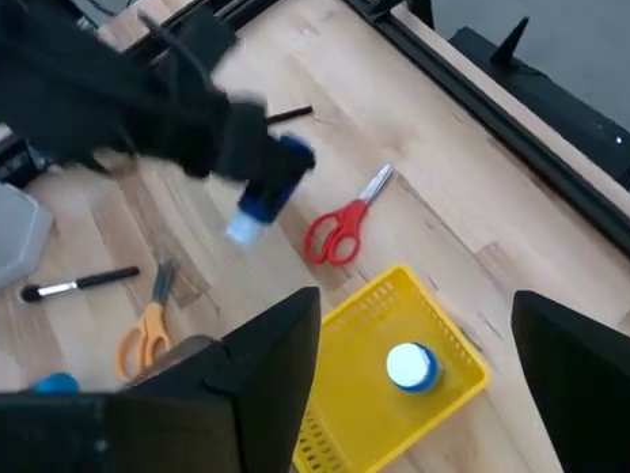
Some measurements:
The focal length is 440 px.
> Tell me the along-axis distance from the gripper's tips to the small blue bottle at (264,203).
9.6 in
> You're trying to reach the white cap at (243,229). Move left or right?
left
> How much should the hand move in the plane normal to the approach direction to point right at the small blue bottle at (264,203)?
left by 4.0 in, down by 1.9 in
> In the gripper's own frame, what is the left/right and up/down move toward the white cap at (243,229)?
left by 4.7 in, down by 2.7 in
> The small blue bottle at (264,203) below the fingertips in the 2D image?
no
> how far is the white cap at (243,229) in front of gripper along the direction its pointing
9.4 in
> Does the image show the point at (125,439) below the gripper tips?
yes
